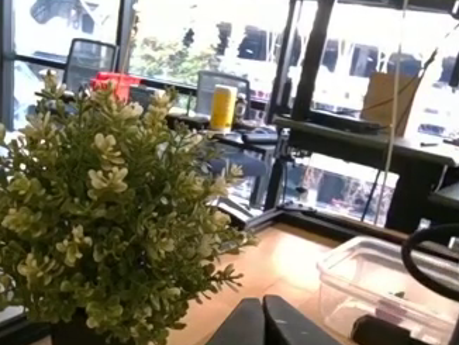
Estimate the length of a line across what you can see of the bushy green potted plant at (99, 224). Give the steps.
True size: about 14.4 cm
Endpoints: (21, 306), (188, 131)
Size in the image = sqrt((188 - 21)^2 + (306 - 131)^2) = 242 px
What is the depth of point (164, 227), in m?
0.26
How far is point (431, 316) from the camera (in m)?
0.41
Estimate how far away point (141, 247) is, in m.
0.26
